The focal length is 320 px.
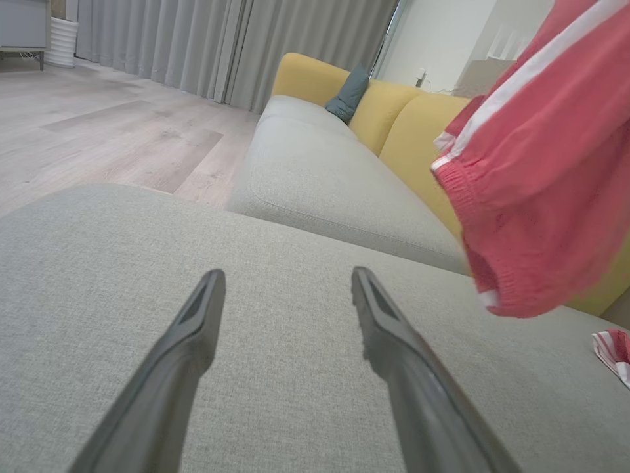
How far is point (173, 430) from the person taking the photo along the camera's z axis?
0.196ft

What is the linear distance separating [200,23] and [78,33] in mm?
1245

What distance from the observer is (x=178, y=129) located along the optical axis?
205.3 centimetres

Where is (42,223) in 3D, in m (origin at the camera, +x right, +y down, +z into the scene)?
(-0.286, -0.014, 0.309)

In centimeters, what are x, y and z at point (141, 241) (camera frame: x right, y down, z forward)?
(-18.4, 0.5, 32.5)

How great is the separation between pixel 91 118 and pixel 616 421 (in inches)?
87.59

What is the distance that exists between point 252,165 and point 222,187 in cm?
72.3

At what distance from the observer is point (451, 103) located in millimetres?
1240

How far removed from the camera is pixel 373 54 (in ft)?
11.362

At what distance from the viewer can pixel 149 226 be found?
356 millimetres

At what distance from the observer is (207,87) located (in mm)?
3386

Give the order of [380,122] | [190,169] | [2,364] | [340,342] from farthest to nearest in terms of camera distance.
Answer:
[380,122] → [190,169] → [340,342] → [2,364]

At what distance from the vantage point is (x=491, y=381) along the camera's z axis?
0.310m

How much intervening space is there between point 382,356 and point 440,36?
2.565 m

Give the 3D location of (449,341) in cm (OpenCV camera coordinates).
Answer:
(14.1, 11.1, 34.2)

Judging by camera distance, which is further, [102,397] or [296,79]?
[296,79]

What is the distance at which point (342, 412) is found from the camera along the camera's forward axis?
0.229m

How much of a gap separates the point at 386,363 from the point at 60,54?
355.1cm

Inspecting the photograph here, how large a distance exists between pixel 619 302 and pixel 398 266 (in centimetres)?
66.3

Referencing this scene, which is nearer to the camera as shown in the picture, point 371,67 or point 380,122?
point 380,122

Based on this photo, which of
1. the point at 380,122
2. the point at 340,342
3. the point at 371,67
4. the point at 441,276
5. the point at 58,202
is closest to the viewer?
the point at 340,342

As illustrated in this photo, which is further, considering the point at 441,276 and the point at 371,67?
the point at 371,67

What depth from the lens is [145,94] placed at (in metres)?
2.605
